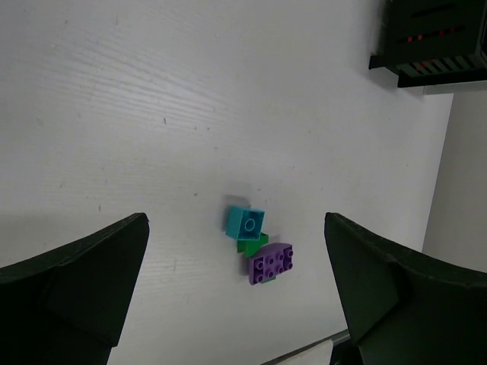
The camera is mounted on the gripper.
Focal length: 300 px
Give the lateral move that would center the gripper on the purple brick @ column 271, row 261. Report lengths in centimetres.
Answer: right 3.5 cm
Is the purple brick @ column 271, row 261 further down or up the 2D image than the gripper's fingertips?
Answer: down
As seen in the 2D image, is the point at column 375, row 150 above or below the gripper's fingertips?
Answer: above
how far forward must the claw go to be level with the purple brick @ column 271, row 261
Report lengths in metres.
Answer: 0.064 m
